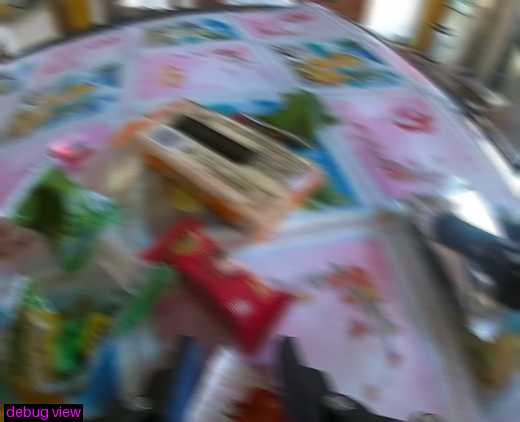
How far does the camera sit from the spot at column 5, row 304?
12 cm.
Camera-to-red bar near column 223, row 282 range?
12 cm.
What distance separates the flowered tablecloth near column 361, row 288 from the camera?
15 cm.
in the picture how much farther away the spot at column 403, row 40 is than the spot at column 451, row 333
162 cm.
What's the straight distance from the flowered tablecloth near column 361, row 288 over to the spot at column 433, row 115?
22 cm.
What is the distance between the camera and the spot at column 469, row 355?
13 cm.
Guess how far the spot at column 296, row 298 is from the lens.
14 cm.
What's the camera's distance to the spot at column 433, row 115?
26 cm.
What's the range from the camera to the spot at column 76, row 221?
13 cm.
